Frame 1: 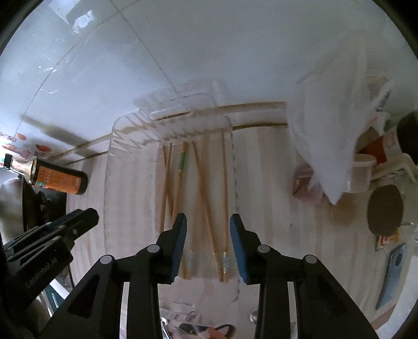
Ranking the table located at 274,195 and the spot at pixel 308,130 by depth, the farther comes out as the table located at 274,195.
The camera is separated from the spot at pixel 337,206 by 20 cm.
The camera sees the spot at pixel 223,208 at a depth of 24 cm.
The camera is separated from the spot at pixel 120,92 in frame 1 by 17 cm.
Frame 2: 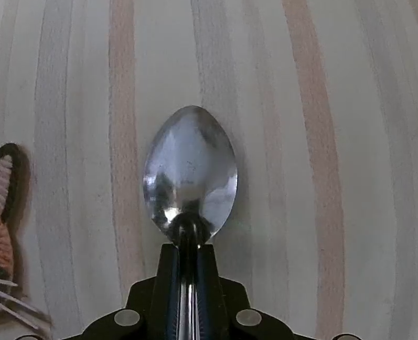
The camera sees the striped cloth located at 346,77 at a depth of 14 cm.
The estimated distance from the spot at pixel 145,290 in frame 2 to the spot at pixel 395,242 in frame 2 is 12 cm.
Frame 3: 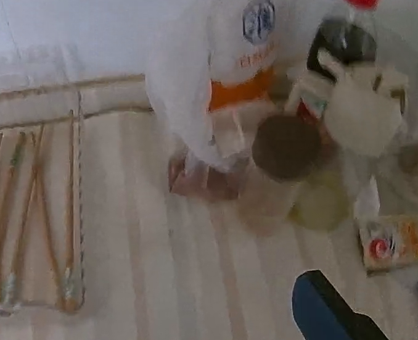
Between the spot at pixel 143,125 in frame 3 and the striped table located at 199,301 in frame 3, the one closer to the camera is the striped table located at 199,301 in frame 3.
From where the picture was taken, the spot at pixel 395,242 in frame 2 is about 13 cm away.
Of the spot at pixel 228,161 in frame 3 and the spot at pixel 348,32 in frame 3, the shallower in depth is the spot at pixel 348,32 in frame 3.
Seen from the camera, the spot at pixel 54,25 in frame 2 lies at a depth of 14 cm.
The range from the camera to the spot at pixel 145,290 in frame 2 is 9 cm.
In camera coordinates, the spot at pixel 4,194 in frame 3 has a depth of 38 cm.
